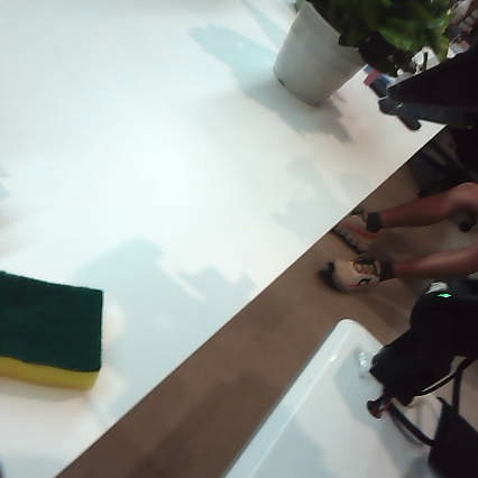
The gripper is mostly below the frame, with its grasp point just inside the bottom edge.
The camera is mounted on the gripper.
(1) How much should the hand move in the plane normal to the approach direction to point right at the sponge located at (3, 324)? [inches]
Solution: left 5.9 in, then down 4.3 in
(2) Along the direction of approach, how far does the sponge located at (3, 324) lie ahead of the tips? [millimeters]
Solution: around 202 mm
